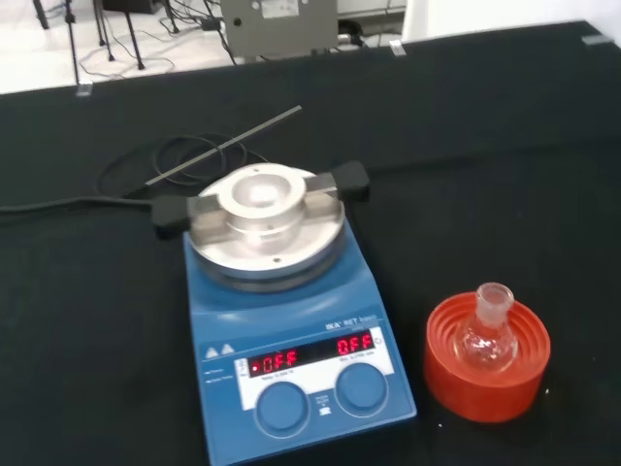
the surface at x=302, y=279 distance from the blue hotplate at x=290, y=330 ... 4.7 cm
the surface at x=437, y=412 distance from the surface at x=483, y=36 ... 71.9 cm
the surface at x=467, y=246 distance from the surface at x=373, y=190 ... 13.5 cm
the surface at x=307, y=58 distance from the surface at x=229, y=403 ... 66.0 cm
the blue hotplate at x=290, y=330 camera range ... 48.2 cm
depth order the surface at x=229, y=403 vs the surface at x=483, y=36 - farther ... The surface at x=483, y=36
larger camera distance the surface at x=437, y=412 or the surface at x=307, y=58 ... The surface at x=307, y=58
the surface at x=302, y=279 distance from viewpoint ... 50.5 cm
